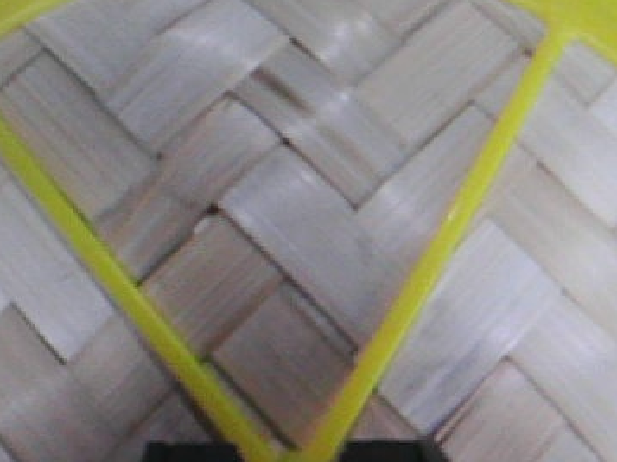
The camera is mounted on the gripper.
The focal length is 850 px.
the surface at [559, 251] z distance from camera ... 14.4 centimetres
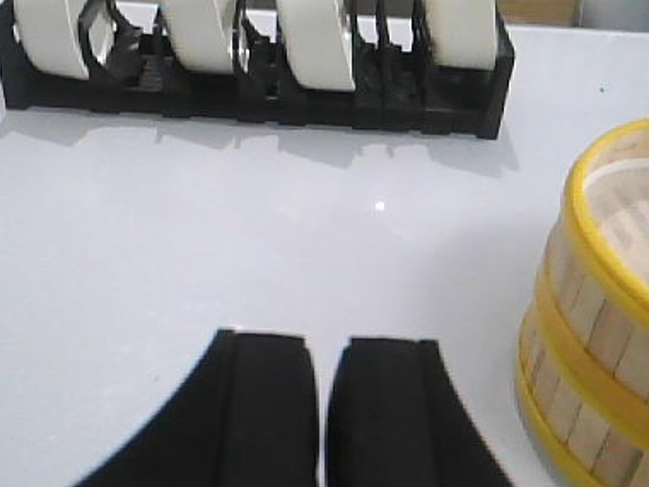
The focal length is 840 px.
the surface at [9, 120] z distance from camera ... 65.9 centimetres
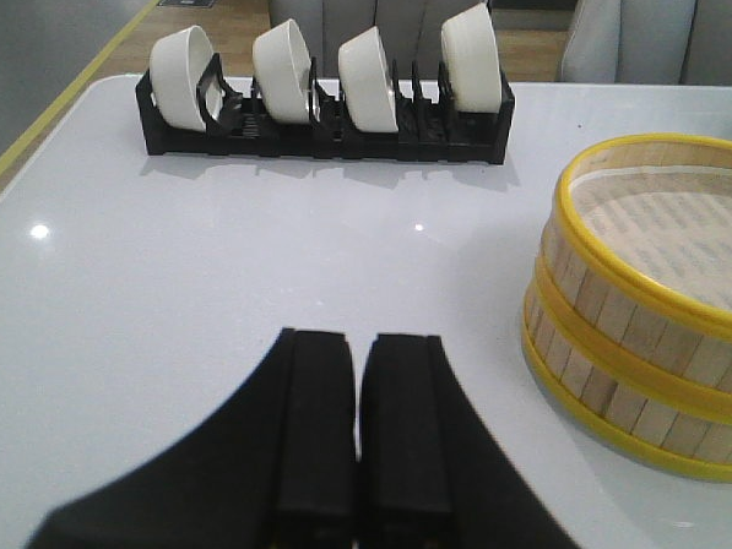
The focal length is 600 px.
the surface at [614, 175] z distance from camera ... 40.9 centimetres
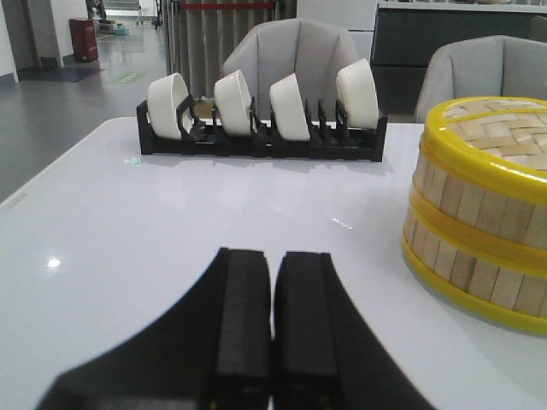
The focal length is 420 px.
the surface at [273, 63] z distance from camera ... 148.5 centimetres
